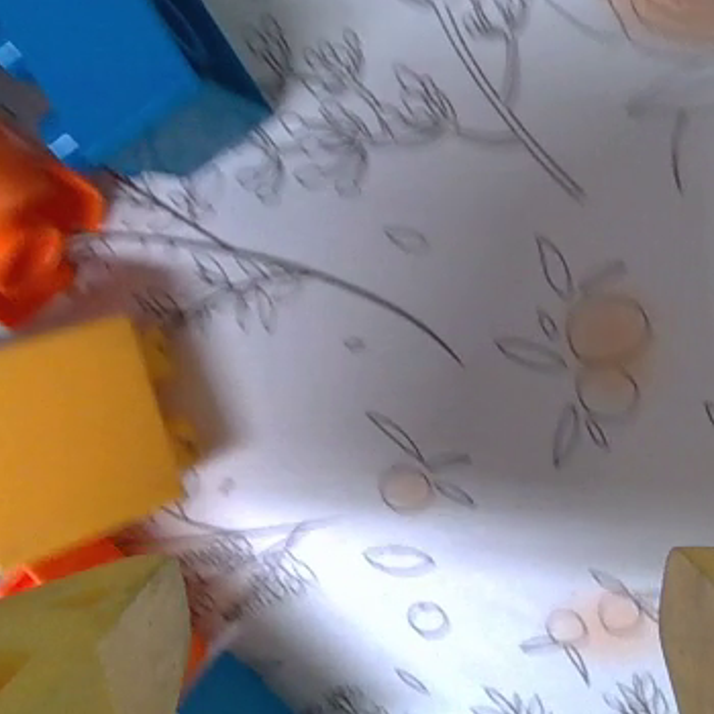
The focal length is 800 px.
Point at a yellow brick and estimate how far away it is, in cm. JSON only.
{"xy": [62, 443], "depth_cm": 11.9}
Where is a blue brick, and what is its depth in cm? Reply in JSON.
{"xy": [96, 19], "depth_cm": 10.5}
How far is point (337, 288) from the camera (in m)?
0.134
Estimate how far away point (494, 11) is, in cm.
12.7
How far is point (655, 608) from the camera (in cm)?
12.8
